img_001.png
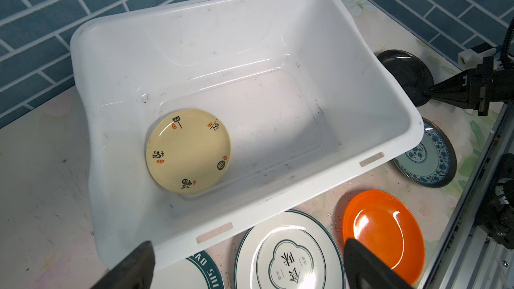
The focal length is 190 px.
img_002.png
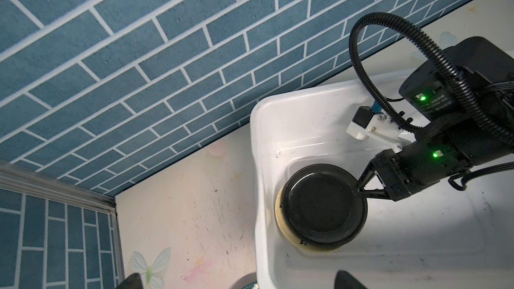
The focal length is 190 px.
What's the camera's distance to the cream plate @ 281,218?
Somewhere near 394 millimetres.

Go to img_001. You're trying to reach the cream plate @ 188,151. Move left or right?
For the cream plate @ 188,151, it's left.

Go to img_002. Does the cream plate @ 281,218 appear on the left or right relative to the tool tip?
That's right.

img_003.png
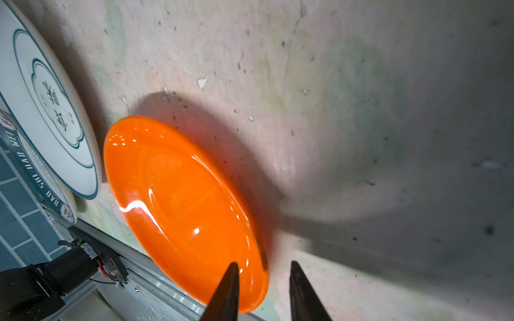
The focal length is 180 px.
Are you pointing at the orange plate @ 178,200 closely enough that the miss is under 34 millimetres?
No

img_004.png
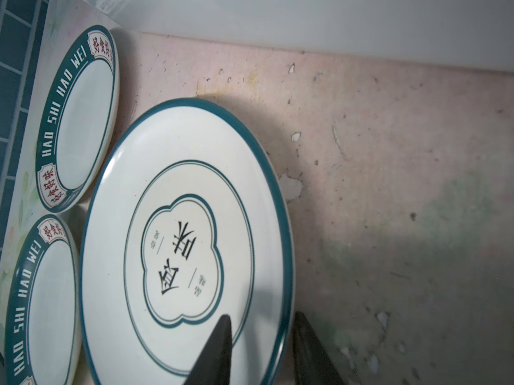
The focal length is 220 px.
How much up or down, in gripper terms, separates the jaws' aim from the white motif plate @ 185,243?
6 millimetres up in the wrist view.

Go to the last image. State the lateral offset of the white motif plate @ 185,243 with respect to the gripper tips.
Looks like 44 millimetres to the left.

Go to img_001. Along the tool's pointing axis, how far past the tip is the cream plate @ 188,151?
252 millimetres along the approach axis.

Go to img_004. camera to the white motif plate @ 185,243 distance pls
Its depth is about 133 millimetres.

